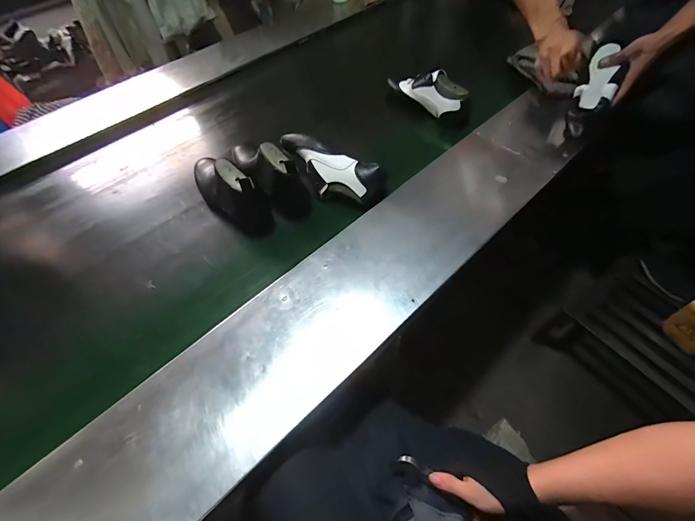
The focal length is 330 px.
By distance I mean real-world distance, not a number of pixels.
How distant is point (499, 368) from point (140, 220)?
1.243 metres

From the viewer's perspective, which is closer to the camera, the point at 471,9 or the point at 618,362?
the point at 618,362

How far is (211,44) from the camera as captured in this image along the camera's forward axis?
4.697ft

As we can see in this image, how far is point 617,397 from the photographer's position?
110.8 cm

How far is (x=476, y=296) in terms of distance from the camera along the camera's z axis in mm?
1278

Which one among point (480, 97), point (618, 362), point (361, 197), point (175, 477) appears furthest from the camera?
point (480, 97)

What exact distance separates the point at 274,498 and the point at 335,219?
51.2 cm

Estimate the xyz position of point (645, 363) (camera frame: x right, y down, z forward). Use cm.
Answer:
(86.0, 29.7, 95.3)

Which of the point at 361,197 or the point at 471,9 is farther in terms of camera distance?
the point at 471,9

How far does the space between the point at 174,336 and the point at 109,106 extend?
1.054 meters

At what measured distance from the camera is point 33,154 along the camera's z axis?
1.033 meters

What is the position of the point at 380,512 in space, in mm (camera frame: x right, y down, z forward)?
(52, 390, 515)

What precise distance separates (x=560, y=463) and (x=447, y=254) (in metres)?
0.343

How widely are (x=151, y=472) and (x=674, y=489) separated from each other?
1.979 ft

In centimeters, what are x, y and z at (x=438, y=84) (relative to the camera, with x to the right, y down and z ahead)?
(23.3, -45.1, 84.6)

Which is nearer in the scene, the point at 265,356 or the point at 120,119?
the point at 265,356

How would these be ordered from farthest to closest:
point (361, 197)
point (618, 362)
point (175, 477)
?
point (618, 362) → point (361, 197) → point (175, 477)

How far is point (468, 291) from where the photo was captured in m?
1.278

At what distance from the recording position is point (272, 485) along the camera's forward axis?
52.6 cm

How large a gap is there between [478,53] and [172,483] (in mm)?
1805

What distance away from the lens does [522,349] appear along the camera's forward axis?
1.228 m

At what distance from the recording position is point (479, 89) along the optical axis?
1.589 meters

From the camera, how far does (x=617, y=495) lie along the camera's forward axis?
35.8 centimetres
